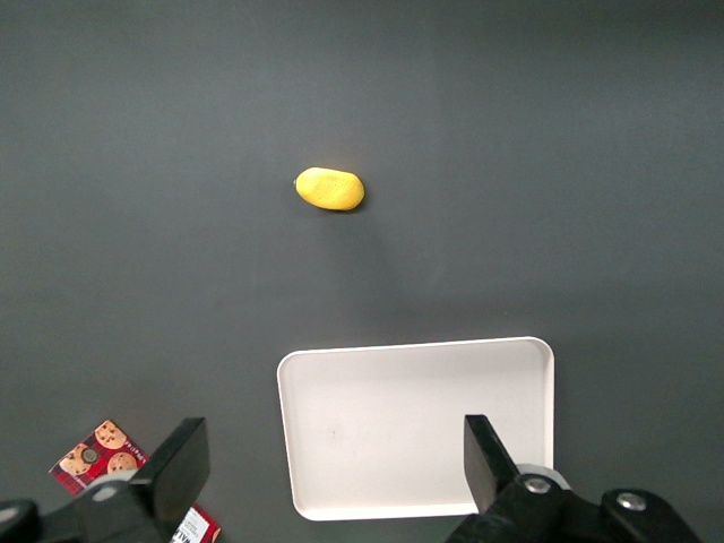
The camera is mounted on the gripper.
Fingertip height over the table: 43cm.
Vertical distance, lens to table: 58cm.
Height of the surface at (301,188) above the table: 2cm.
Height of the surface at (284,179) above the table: 0cm.
